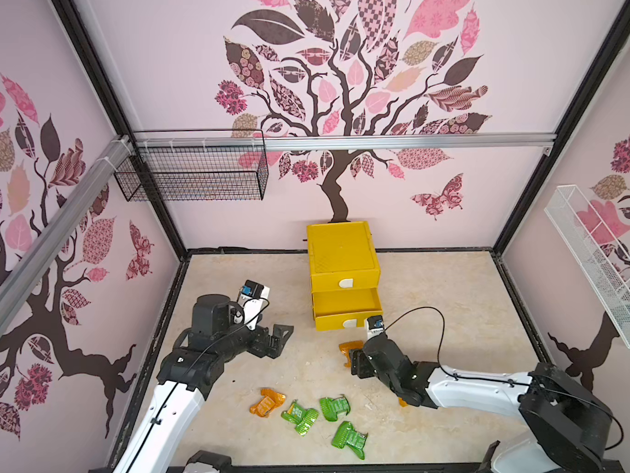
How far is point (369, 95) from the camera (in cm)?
87.8
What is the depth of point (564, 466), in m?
0.468
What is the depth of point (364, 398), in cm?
88.8
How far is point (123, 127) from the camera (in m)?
0.880
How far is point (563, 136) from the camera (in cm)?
91.7
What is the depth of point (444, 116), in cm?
91.6
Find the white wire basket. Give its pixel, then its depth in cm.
(624, 297), 76.2 cm
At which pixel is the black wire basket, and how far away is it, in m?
(159, 166), 1.070 m
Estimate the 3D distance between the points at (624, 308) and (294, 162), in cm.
92.3
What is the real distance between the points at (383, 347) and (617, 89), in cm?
84.6
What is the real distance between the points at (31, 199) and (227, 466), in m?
0.643
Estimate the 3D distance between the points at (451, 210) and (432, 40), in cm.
52.7
